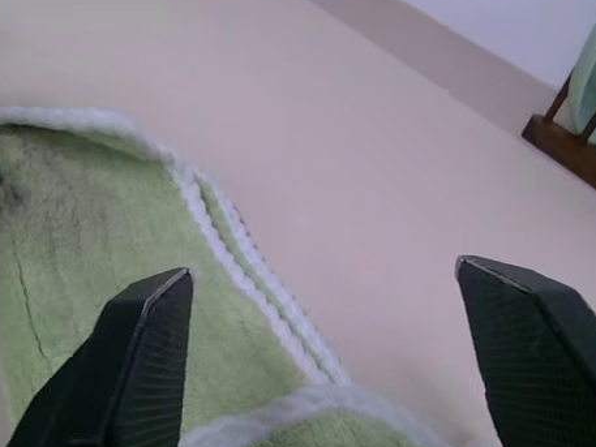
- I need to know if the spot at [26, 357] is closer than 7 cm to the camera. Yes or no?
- no
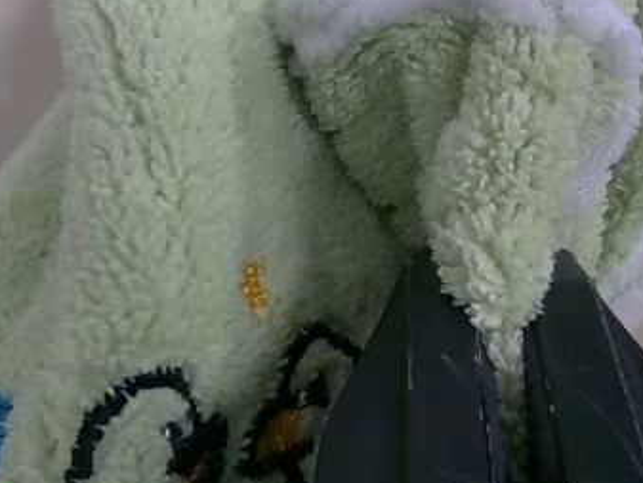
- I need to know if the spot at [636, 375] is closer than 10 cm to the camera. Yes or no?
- yes
